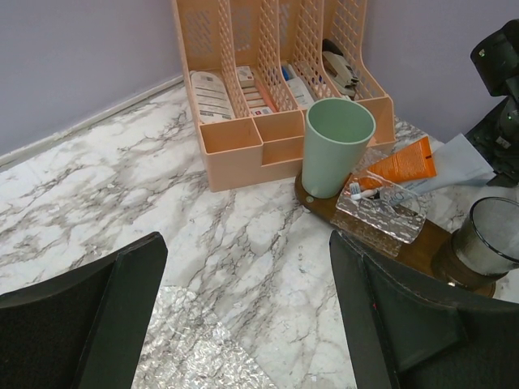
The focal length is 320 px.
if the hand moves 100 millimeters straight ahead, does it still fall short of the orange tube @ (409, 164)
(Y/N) Y.
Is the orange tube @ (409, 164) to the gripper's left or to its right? Should be right.
